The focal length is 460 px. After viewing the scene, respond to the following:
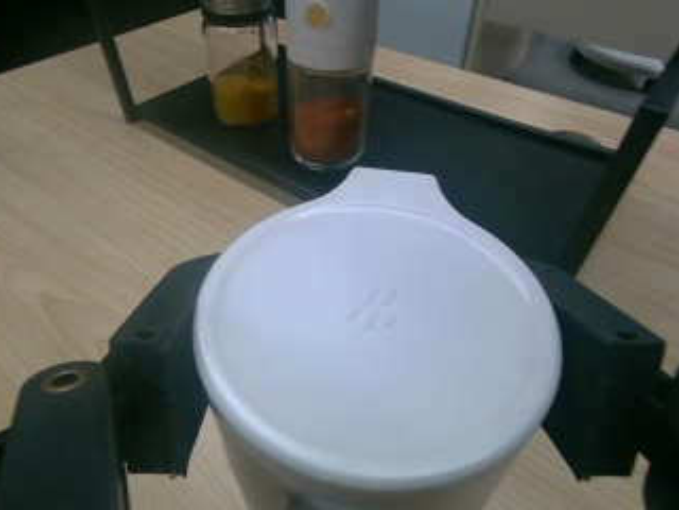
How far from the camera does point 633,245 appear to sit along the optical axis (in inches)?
15.02

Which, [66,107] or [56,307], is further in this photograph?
[66,107]

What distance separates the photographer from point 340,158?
0.36 meters

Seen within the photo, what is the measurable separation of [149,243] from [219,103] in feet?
0.51

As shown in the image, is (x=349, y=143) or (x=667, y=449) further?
(x=349, y=143)

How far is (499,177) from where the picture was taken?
0.40m

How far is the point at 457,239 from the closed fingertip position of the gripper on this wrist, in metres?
0.03

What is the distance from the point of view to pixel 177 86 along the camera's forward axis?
509 millimetres

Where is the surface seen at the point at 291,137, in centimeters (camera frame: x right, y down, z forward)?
(-3.7, -9.1, 35.7)

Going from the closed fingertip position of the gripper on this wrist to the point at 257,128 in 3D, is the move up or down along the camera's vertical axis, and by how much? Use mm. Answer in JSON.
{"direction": "up", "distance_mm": 121}

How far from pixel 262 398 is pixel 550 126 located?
0.51m

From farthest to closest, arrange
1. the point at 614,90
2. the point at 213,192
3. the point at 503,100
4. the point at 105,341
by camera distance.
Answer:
1. the point at 614,90
2. the point at 503,100
3. the point at 213,192
4. the point at 105,341

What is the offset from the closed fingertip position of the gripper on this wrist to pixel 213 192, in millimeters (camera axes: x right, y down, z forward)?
(-107, -58, 259)

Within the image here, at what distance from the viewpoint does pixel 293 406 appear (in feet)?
0.20

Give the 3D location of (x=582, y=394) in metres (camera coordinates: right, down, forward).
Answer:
(0.039, 0.022, 0.075)

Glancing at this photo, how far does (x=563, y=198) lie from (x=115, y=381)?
1.250 ft

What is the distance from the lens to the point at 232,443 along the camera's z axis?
0.07 meters

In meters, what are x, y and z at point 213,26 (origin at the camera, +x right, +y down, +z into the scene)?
(-0.099, -0.179, 0.357)

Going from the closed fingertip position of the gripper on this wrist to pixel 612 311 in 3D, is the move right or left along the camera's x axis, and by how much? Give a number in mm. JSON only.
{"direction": "right", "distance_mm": 42}

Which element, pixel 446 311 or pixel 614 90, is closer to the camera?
pixel 446 311

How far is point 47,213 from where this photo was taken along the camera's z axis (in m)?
0.35

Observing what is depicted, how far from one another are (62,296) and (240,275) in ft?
0.88

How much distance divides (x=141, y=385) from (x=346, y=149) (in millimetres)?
303

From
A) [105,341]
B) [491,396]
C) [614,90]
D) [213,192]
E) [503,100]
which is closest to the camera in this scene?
[491,396]

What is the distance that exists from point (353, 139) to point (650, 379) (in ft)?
0.98

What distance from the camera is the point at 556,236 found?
1.123ft

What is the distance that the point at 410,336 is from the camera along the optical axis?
7.2cm
